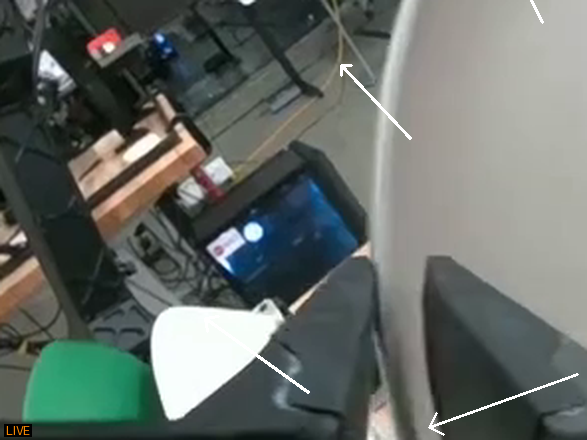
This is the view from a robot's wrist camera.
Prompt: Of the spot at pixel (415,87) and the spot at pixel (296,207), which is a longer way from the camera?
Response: spot at pixel (296,207)

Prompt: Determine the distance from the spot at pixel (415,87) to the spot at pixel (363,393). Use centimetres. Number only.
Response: 6.5

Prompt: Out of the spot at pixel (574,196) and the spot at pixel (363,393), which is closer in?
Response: spot at pixel (363,393)

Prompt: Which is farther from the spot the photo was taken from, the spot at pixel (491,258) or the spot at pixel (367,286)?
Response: spot at pixel (491,258)

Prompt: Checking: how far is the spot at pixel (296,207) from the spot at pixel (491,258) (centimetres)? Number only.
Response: 191.6

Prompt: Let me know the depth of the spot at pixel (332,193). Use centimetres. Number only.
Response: 203.9

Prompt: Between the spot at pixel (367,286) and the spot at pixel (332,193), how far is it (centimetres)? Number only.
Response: 195.2

